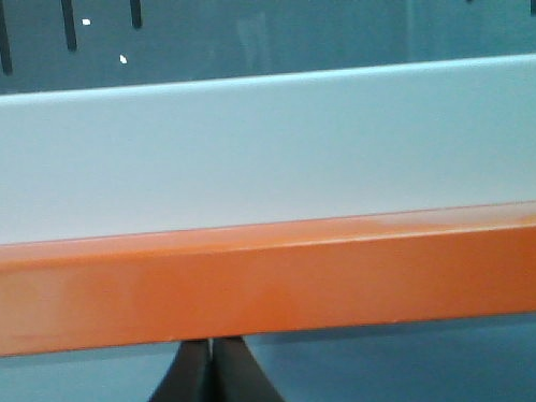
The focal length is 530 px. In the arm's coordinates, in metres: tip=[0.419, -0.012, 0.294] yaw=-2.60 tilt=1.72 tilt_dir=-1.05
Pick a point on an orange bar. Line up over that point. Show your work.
Orange bar: pixel (222, 282)
Where the gripper would land: (211, 367)
Gap right in the image ≈ 0.005 m
Gap up in the image ≈ -0.011 m (measured in the arm's xy plane; from this camera angle, the point appears above the landing spot)
Image right, in the arm's axes = (cos(yaw), sin(yaw)) = (cos(-2.60), sin(-2.60)) = (-0.857, -0.516)
Image up, in the arm's axes = (-sin(yaw), cos(yaw)) = (0.516, -0.857)
Move = gap right × image right + gap up × image up = 0.005 × (-0.857, -0.516) + (-0.011) × (0.516, -0.857) = (-0.010, 0.007) m
Goal = tip + move = (0.419, -0.012) + (-0.010, 0.007) = (0.409, -0.005) m
Length of the move = √((-0.010)² + 0.007²) = 0.012 m
Lined up to begin with (within 0.02 m)? 0.012 < 0.02, so yes
